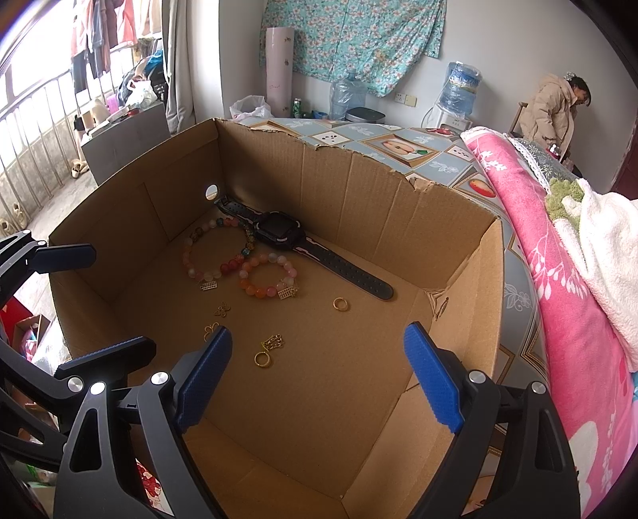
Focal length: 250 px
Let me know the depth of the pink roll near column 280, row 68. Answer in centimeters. 137.9cm
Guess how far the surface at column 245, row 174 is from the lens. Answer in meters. 0.277m
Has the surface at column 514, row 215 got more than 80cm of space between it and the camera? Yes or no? No
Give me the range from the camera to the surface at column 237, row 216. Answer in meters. 0.292m
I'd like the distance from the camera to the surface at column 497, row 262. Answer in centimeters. 12.5cm
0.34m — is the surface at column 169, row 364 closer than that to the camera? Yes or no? Yes
